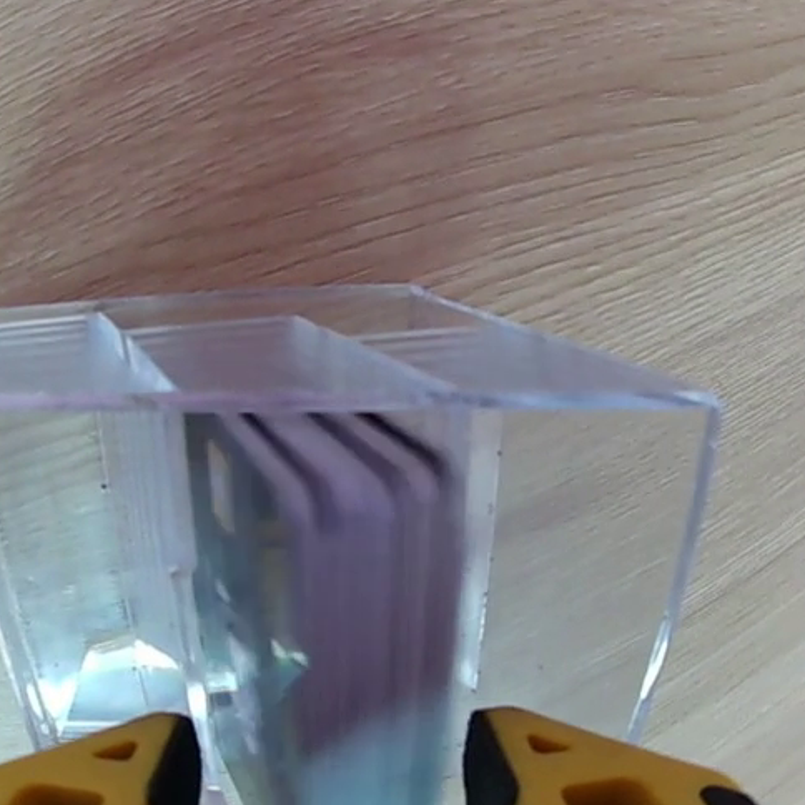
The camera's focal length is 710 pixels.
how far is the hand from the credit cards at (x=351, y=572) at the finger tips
3.3 centimeters.
